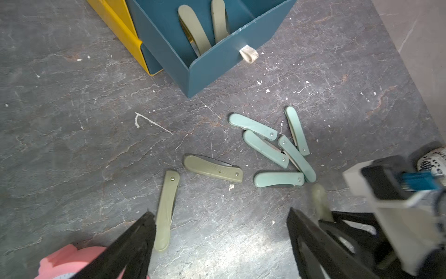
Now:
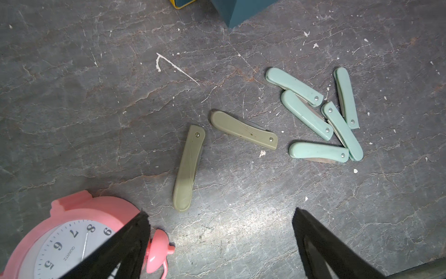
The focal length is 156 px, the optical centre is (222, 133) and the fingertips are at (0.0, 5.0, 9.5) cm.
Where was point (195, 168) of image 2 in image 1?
[172, 208]
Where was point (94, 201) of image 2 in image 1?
[79, 253]
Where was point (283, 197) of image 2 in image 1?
[253, 224]
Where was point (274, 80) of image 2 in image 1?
[235, 124]
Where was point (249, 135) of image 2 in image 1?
[217, 172]
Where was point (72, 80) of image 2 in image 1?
[61, 144]
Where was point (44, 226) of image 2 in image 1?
out of view
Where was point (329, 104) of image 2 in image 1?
[283, 138]
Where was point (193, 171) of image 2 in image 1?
[170, 211]
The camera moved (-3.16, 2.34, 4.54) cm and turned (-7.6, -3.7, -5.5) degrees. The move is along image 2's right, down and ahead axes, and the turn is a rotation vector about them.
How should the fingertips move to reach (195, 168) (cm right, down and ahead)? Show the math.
Same point in image 1: (172, 208)
Lens distortion: small
With the camera's turn undone = (172, 208) rotated by (7.6, 3.7, 5.5) degrees = (180, 179)
Disparity in x = 180 - 195 = -15 px
Pixels from centre = 180 - 222 = -42 px
Depth = (focal length × move right - pixels from centre × move ahead) / disparity = (156 × (-3.16) - (-42) × 4.54) / (-15) = (-492.96 - (-190.68)) / (-15) = -302.28 / (-15) = 20.2 cm
Right of the camera ≈ -3.5 cm
Down from the camera ≈ 4.2 cm
Offset = (right, down, depth) - fingertips = (-3.5, 4.2, 20.2) - (0.0, 5.0, 9.5) = (-3.5, -0.8, 10.7) cm
Would the fingertips close on that exact spot? no
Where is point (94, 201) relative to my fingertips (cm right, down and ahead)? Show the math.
Same point in image 1: (79, 253)
Lens distortion: small
With the camera's turn undone = (79, 253) rotated by (7.6, 3.7, 5.5) degrees = (98, 206)
Disparity in y = 206 - 201 = 5 px, too small to triangulate
Estimated depth ≈ 16.6 cm
Right of the camera ≈ -13.6 cm
Down from the camera ≈ 6.8 cm
Offset = (right, down, depth) - fingertips = (-13.6, 6.8, 16.6) - (0.0, 5.0, 9.5) = (-13.6, 1.8, 7.1) cm
Would the fingertips close on that exact spot? no
